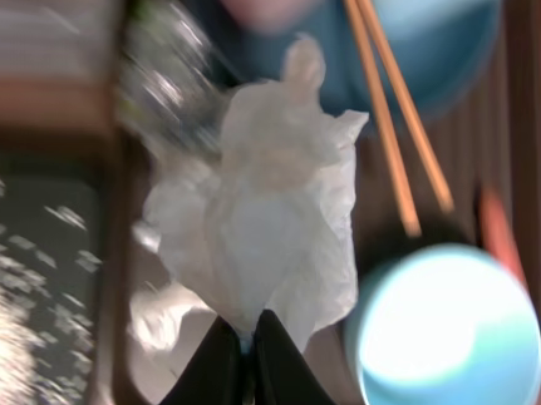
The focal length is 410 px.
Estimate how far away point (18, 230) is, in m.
0.239
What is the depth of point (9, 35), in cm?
24.7
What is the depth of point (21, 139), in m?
0.245
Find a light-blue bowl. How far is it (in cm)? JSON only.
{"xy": [444, 354], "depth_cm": 28.3}
